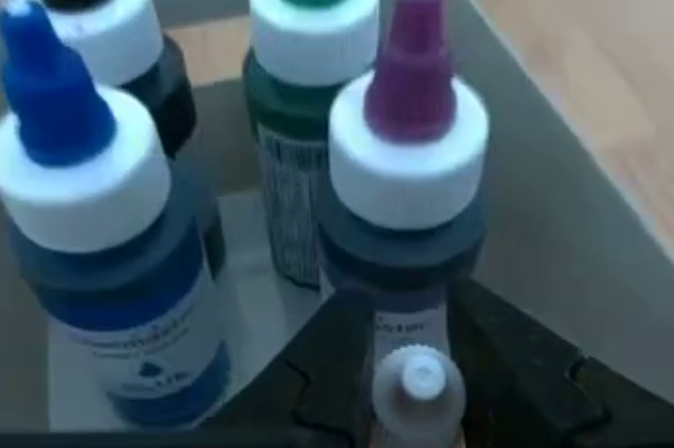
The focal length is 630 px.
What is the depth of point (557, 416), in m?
0.062
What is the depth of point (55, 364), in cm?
18.1
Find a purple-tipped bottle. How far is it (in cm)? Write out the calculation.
Pixel: (408, 136)
Opposite edges: (328, 162), (481, 168)
Size in the image = sqrt((481 - 328)^2 + (168 - 162)^2) = 153 px
Real size: about 2.6 cm
Depth = focal length * real size / size in the image = 630 * 2.6 / 153 = 10.7 cm
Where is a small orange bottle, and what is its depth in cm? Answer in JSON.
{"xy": [408, 414], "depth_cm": 8.5}
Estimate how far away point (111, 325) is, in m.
0.118
